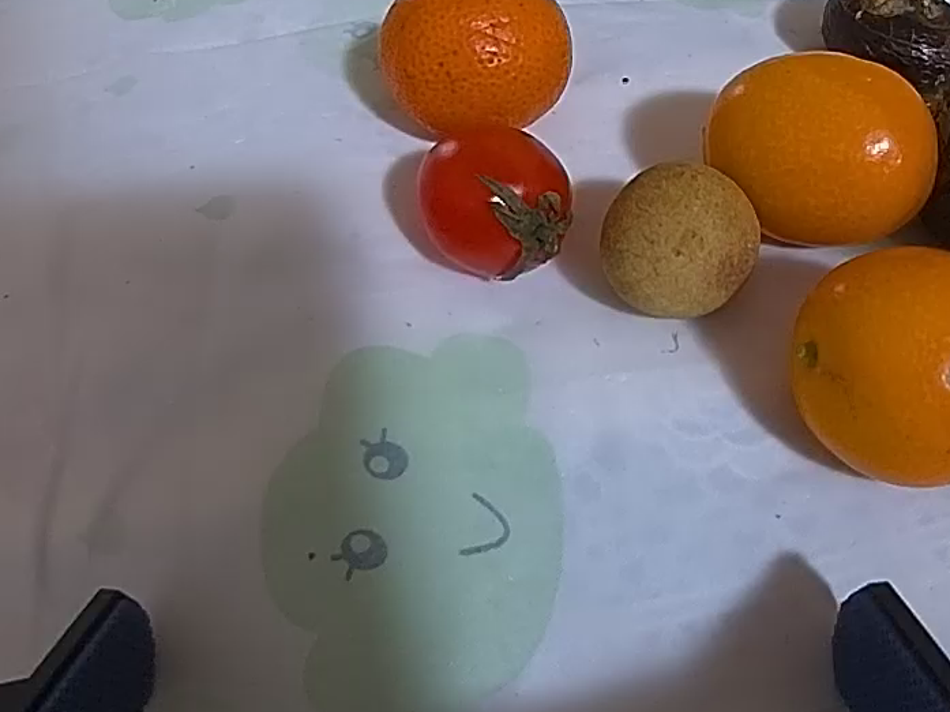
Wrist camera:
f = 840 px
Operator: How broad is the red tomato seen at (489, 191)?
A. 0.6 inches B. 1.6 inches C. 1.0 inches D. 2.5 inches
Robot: C. 1.0 inches
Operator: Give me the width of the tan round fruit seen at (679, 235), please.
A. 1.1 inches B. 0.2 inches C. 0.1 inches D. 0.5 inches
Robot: A. 1.1 inches
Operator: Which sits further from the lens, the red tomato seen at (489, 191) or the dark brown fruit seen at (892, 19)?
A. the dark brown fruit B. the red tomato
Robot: A. the dark brown fruit
